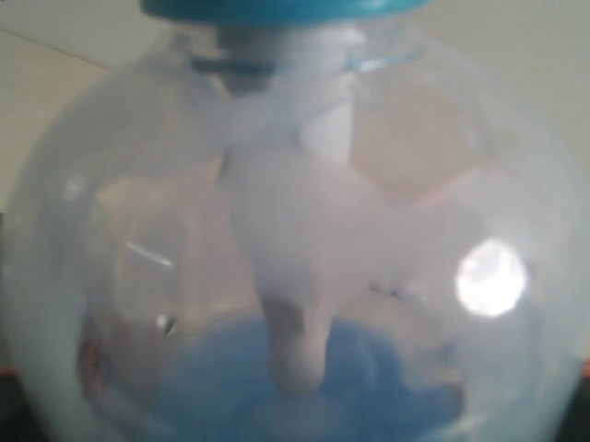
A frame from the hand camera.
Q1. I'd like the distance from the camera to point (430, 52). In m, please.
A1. 0.581 m.

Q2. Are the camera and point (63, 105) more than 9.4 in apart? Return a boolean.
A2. True

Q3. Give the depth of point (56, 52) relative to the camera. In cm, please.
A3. 52.1 cm.

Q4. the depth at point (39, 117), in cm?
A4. 42.4 cm.

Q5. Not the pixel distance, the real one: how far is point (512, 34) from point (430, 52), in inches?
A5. 9.2 in.

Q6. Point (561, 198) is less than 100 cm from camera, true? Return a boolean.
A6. True

